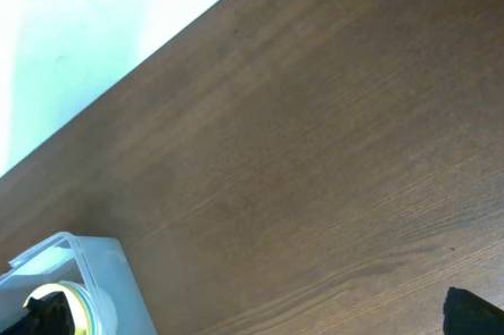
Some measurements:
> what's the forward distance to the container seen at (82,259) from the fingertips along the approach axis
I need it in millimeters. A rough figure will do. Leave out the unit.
290
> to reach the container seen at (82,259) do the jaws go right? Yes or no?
No
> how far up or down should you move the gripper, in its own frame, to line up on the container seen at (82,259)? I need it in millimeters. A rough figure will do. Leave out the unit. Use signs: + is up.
-205
